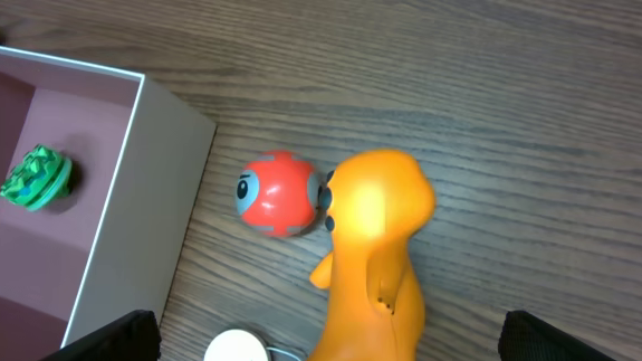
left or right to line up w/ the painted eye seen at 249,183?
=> Left
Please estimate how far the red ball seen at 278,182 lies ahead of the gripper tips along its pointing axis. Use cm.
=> ~13.8 cm
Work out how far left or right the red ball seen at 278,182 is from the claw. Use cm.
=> Left: 2.9 cm
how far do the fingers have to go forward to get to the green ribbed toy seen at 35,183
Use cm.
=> ~18.1 cm
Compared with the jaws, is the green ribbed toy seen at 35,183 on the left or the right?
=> Left
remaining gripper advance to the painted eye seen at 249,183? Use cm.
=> ~13.9 cm
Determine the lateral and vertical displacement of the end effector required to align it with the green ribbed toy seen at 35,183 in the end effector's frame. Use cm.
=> Left: 22.2 cm; down: 3.2 cm
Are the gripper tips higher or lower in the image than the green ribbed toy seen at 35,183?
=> Lower
